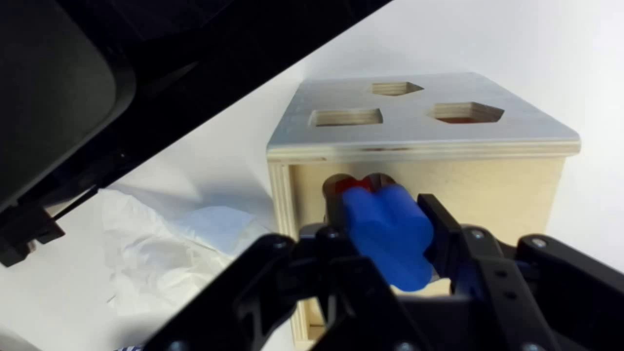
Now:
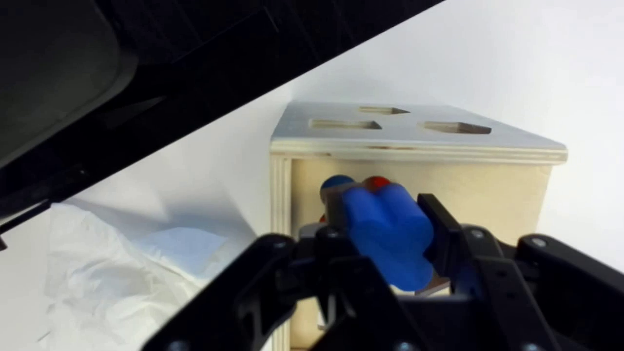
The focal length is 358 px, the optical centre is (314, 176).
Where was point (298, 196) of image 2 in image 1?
[301, 195]
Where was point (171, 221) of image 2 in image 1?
[203, 200]
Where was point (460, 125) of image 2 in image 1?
[473, 105]
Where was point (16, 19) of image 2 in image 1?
[21, 58]
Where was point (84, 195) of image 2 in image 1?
[124, 180]
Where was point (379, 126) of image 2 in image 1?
[381, 118]
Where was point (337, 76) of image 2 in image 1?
[350, 50]
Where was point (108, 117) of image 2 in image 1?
[149, 86]
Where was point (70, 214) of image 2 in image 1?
[115, 198]
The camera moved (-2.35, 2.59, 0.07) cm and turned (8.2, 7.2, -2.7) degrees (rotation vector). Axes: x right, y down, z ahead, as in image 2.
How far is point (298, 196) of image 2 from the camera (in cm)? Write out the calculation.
In image 1: (301, 195)
Lens distortion: small
Corrected for the turn = (301, 195) rotated by (-8.2, -7.2, 2.7) degrees = (253, 246)
Parallax in y = 246 - 196 = 50 px
Pixels from centre = 246 - 176 = 70 px
Depth = (focal length × move down - pixels from centre × move ahead) / parallax = (358 × 2.59 - 70 × 0.07) / 50 = (927.22 - 4.9) / 50 = 922.32 / 50 = 18.4 cm
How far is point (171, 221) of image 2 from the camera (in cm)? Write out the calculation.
In image 1: (203, 200)
Lens distortion: small
Corrected for the turn = (203, 200) rotated by (-8.2, -7.2, 2.7) degrees = (146, 248)
Parallax in y = 248 - 221 = 27 px
Pixels from centre = 248 - 176 = 72 px
Depth = (focal length × move down - pixels from centre × move ahead) / parallax = (358 × 2.59 - 72 × 0.07) / 27 = (927.22 - 5.04) / 27 = 922.18 / 27 = 34.2 cm
